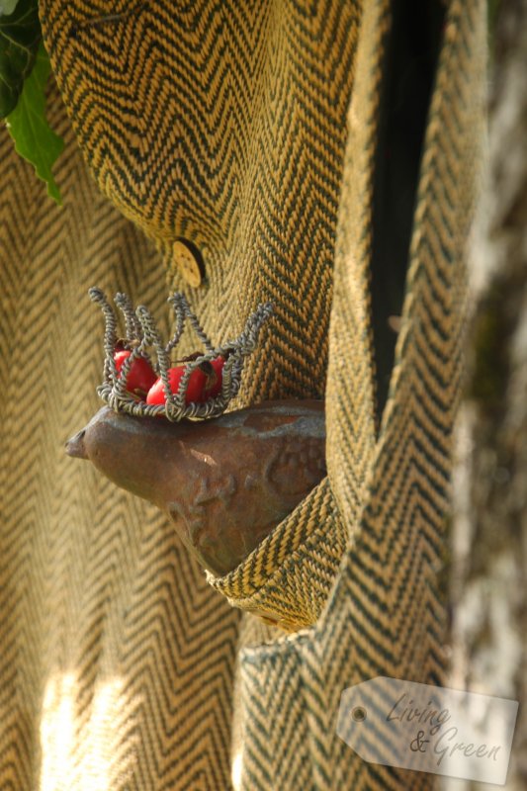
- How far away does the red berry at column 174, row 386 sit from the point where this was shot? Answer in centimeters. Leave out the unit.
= 55.1
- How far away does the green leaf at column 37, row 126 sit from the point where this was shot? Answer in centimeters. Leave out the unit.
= 70.5
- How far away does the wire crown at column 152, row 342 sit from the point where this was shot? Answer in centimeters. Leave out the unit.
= 55.5
